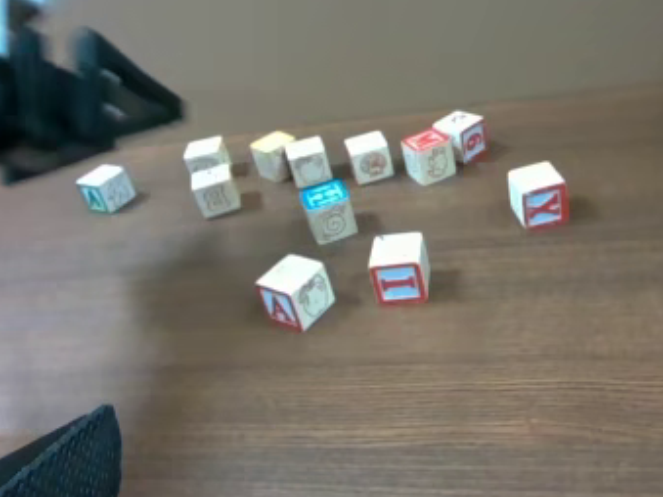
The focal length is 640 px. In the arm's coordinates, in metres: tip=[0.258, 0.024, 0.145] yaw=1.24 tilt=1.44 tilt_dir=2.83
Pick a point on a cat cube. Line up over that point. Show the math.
Cat cube: at (538, 186)
Going straight down, the gripper lands: below the image
Gap right in the image ≈ 0.049 m
Gap up in the image ≈ 0.286 m
Image right, in the arm's axes = (cos(yaw), sin(yaw)) = (cos(1.24), sin(1.24)) = (0.325, 0.946)
Image up, in the arm's axes = (-sin(yaw), cos(yaw)) = (-0.946, 0.325)
Move = gap right · image right + gap up · image up = 0.049 · (0.325, 0.946) + 0.286 · (-0.946, 0.325) = (-0.255, 0.139) m
New position = tip + move = (0.258, 0.024) + (-0.255, 0.139) = (0.003, 0.163) m
Distance to move = √((-0.255)² + 0.139²) = 0.290 m
Lined up before moving (within 0.02 m)? 0.290 ≥ 0.02, so no
